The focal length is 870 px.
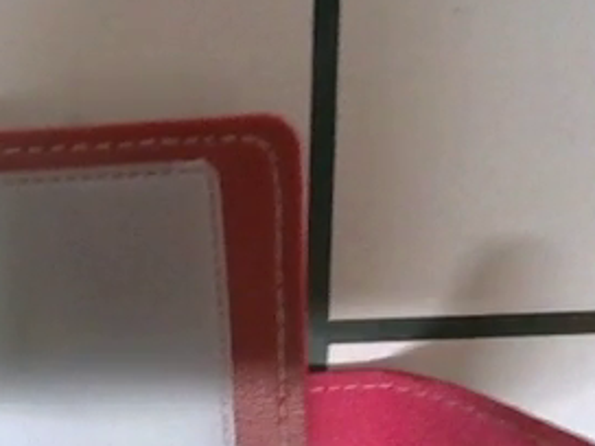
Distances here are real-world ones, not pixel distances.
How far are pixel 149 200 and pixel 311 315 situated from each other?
0.03 meters

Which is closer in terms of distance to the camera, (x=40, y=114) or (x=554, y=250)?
(x=40, y=114)

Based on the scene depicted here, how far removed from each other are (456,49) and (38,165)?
62 mm

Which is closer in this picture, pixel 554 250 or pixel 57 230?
pixel 57 230

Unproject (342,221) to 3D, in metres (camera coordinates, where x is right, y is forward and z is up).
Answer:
(0.006, 0.132, 0.000)

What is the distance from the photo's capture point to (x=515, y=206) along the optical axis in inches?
5.41

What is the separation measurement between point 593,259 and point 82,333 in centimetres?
8.0

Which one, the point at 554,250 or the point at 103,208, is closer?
the point at 103,208

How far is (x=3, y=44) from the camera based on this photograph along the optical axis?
0.12m

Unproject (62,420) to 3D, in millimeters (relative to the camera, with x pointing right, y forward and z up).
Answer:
(-37, 130, -31)

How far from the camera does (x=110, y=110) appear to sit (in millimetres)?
121

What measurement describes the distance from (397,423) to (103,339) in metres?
0.05

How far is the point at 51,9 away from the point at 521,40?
0.07 meters

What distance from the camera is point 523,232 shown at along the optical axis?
0.455ft

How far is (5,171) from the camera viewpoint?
0.12 meters

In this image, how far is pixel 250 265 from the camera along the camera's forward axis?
125 millimetres

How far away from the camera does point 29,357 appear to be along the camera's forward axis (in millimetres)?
123

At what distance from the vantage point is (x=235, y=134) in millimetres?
122

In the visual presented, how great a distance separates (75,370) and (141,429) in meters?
0.01

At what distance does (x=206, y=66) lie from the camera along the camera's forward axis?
123 mm

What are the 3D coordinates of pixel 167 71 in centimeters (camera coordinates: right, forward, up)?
(-1.9, 12.2, 2.1)
